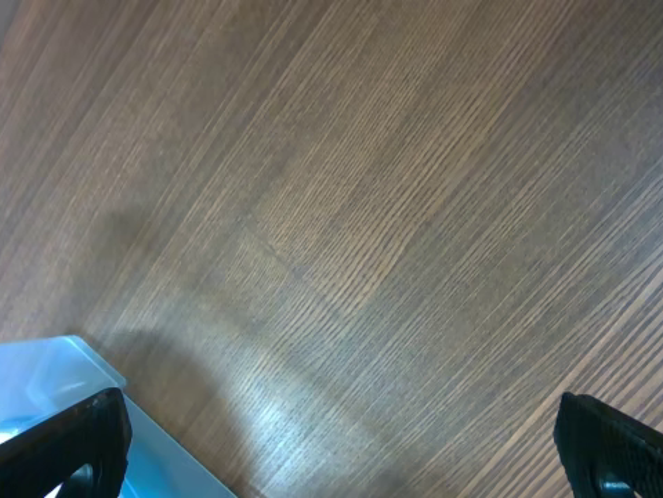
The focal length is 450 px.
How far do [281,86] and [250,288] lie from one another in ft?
0.465

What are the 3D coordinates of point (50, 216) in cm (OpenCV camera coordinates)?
(-23.3, -2.7, 38.3)

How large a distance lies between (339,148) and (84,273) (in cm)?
23.4

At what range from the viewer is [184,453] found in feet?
1.112

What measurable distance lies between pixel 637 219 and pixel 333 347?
7.74 inches

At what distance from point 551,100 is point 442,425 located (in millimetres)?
206

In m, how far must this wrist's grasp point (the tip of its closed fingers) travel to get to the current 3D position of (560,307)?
0.203

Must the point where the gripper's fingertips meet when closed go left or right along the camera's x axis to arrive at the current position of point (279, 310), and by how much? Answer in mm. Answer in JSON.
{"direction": "left", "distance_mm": 40}

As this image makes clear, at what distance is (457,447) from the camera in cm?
27.3

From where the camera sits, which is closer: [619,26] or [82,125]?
[619,26]

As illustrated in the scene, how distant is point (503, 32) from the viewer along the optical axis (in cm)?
26.0

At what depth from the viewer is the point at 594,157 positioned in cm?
24.5

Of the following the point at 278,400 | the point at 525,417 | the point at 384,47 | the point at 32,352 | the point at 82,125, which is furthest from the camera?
the point at 82,125

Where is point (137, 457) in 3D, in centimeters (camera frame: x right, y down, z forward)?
(-13.5, 14.5, 31.9)

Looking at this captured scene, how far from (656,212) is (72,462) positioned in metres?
0.278

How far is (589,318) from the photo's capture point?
24.7 centimetres

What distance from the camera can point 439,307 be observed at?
0.275 m

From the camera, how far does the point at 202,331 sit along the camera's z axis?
334mm

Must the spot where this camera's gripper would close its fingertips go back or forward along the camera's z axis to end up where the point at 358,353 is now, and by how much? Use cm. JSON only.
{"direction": "forward", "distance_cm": 19.9}

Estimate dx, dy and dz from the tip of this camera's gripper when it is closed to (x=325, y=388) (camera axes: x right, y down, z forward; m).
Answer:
(-0.008, 0.059, 0.207)

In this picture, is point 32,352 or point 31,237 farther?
point 31,237

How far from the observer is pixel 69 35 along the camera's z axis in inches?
14.68

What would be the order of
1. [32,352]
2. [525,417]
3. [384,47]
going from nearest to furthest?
[525,417] < [384,47] < [32,352]

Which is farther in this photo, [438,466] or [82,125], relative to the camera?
[82,125]

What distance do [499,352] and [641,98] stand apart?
0.535 feet

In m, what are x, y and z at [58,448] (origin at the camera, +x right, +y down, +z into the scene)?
(-0.044, 0.032, 0.074)

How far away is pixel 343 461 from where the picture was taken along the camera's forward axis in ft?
0.979
